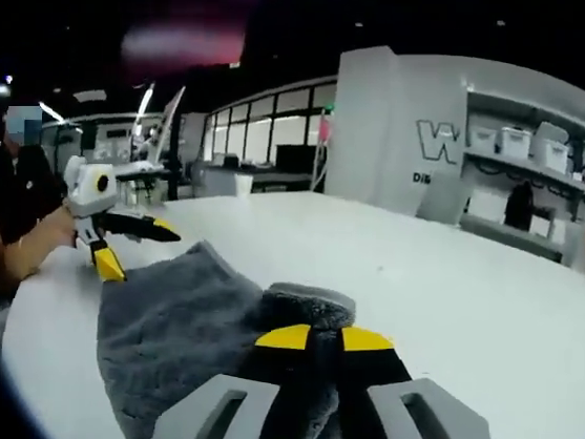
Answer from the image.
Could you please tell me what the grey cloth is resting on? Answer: On the white table
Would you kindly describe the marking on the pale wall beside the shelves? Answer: It has a large outlined letter W on it.
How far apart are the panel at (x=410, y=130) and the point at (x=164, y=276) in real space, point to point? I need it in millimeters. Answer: 2859 millimetres
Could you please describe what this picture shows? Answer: Two grippers with yellow and black jaws are at a piece of grey fabric on a white tabletop, with a person at the left and shelves and windows in the background.
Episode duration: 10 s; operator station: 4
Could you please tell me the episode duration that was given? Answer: The episode duration given is 10 s.
